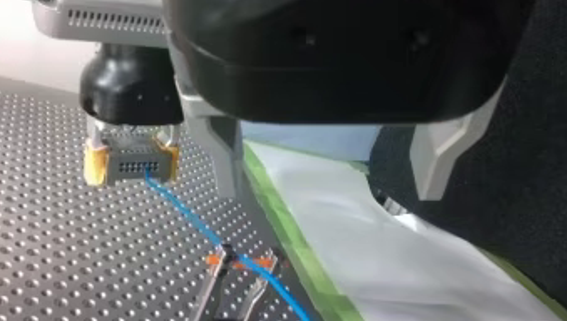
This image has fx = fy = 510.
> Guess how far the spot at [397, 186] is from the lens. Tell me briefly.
Measured from the camera, the spot at [397, 186] is 93 centimetres away.
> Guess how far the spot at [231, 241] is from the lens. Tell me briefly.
Measured from the camera, the spot at [231, 241] is 56 centimetres away.
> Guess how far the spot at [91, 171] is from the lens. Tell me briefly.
Measured from the camera, the spot at [91, 171] is 36 centimetres away.
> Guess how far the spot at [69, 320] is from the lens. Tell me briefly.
Measured from the camera, the spot at [69, 320] is 37 centimetres away.
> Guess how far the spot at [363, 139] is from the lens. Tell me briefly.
Measured from the camera, the spot at [363, 139] is 107 centimetres away.
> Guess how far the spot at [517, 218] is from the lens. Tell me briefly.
Measured from the camera, the spot at [517, 218] is 82 centimetres away.
